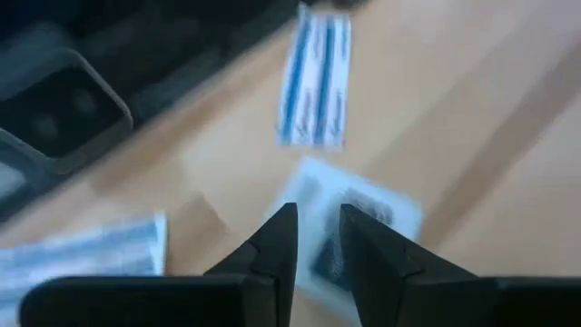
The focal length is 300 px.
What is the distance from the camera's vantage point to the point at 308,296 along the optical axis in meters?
0.110

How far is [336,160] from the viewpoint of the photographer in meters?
0.136

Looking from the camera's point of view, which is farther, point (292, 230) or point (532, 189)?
point (532, 189)

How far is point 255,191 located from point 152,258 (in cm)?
5.1

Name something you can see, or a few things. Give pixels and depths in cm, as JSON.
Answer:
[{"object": "blue-striped strip packet", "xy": [316, 82], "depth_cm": 16.0}]

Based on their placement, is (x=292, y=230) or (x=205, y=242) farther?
(x=205, y=242)

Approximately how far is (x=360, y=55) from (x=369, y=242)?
0.406 feet

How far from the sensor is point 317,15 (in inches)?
7.33

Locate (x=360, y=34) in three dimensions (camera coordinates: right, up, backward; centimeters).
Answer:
(4.1, 7.8, -17.5)

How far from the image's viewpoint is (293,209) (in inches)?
3.96

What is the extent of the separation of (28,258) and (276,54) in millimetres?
158

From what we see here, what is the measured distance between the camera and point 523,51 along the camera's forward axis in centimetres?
15.4

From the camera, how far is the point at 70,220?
136 mm

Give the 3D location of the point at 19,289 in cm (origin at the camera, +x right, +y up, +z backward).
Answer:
(-11.4, -5.2, -12.3)

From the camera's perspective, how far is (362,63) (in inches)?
6.43

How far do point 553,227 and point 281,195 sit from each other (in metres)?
0.106

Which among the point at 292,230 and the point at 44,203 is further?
the point at 44,203

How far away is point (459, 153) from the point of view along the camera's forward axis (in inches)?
5.14
